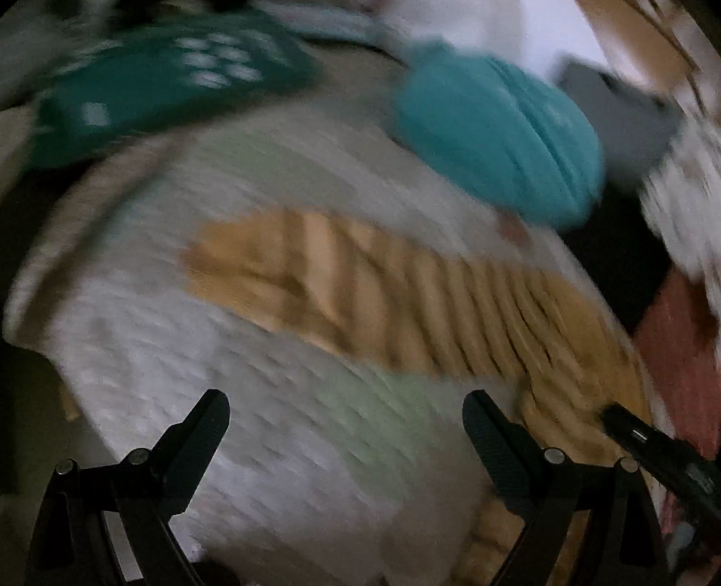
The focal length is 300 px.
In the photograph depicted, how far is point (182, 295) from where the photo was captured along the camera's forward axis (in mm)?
184

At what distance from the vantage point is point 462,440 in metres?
0.218

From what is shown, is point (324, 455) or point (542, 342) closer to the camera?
point (324, 455)

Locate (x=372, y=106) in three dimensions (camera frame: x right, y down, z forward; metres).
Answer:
(0.022, -0.292, 0.407)

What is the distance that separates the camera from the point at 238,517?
139 millimetres

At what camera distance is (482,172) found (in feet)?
1.192

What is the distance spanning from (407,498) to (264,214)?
253 mm

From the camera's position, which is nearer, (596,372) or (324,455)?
(324,455)

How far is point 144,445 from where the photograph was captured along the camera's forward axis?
0.136 metres

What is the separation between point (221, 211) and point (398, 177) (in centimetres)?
21.8

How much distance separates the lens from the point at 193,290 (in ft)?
0.620

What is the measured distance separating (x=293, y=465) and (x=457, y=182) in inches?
15.51

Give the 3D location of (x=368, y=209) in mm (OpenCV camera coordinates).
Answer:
(8, -86, 301)

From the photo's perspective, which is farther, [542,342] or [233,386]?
[542,342]

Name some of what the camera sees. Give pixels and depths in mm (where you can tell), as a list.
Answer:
- red patterned cover (680, 363)
- teal cushion (499, 134): 335 mm
- grey case (622, 120)
- white quilted blanket (231, 378): 176 mm
- green pack (168, 81): 185 mm

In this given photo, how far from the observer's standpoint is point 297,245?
0.754 ft

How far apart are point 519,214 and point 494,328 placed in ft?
0.784

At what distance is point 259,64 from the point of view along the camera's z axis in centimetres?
24.2
